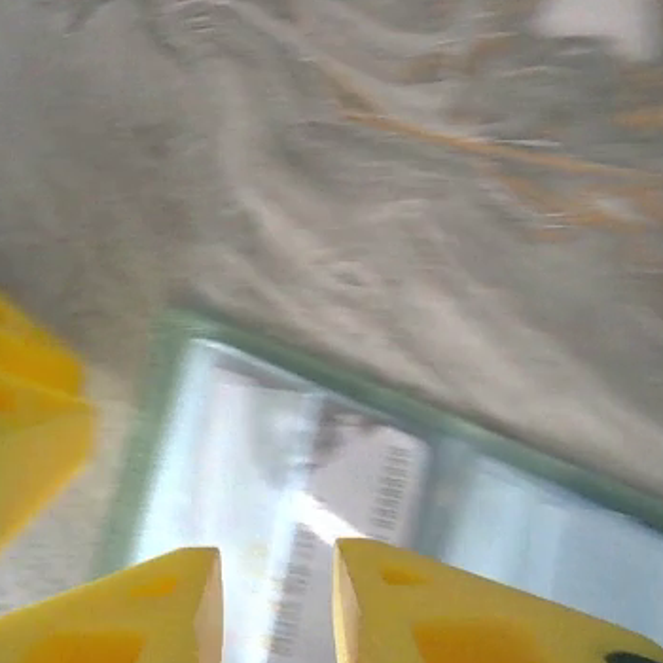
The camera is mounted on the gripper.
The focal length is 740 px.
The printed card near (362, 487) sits 75 millimeters from the gripper's fingertips.
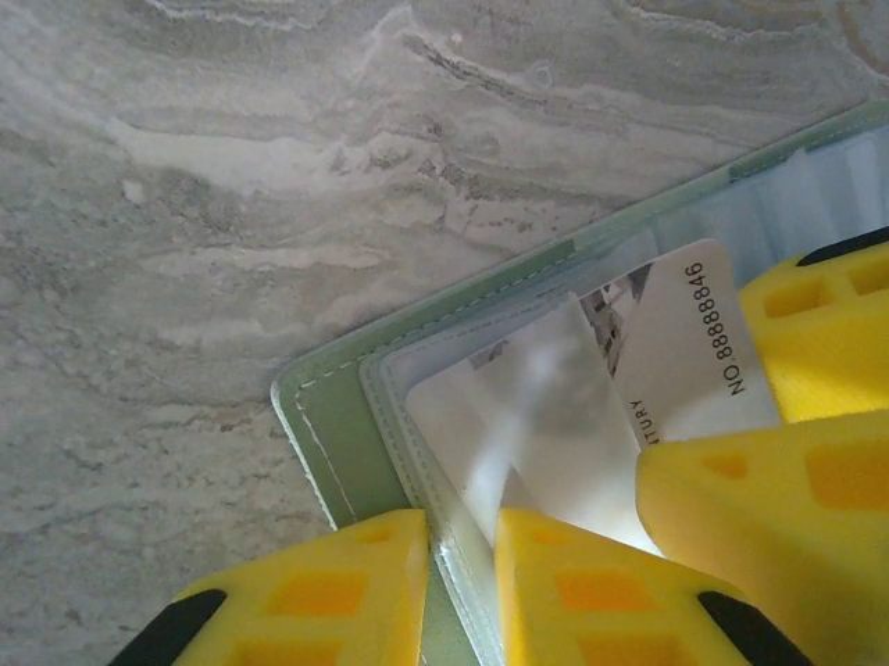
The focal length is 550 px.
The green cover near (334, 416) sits 30 millimeters from the gripper's fingertips.
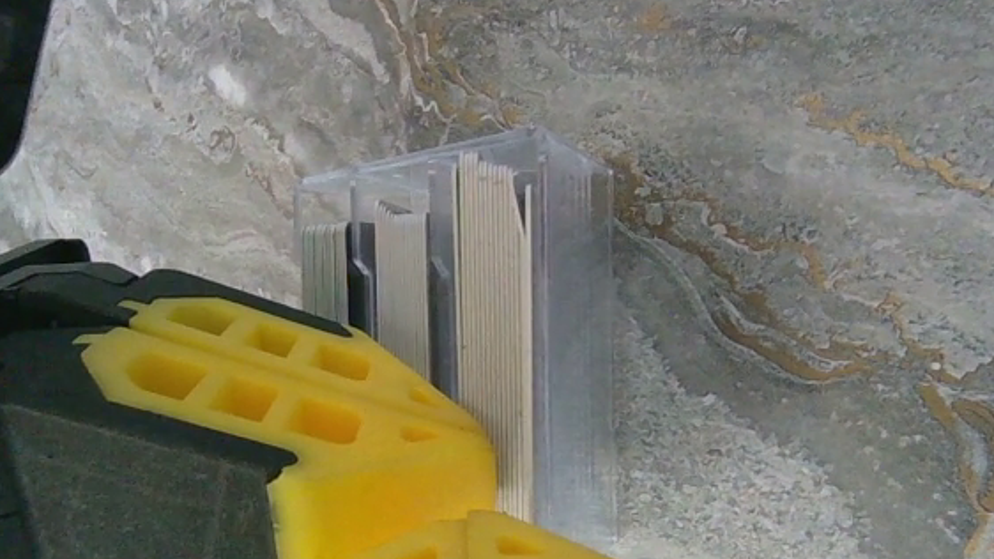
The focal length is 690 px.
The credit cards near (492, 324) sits 39 millimeters from the gripper's fingertips.
